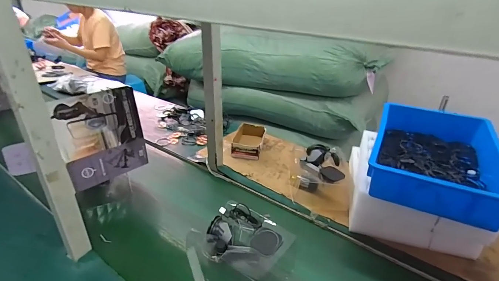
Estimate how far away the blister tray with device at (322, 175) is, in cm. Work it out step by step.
Opposite edges: (290, 170), (348, 170)
Actual size ≈ 17.4 cm
Size in the image = 348 − 290 = 58 px
Focal length ≈ 290 px
Distance = focal length × actual size ÷ size in the image = 290 × 17.4 ÷ 58 = 87.0 cm
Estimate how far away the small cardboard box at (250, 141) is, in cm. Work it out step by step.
Opposite edges: (251, 124), (244, 158)
Actual size ≈ 13.4 cm
Size in the image = √((251 − 244)² + (158 − 124)²) = 35 px
Distance = focal length × actual size ÷ size in the image = 290 × 13.4 ÷ 35 = 111.0 cm
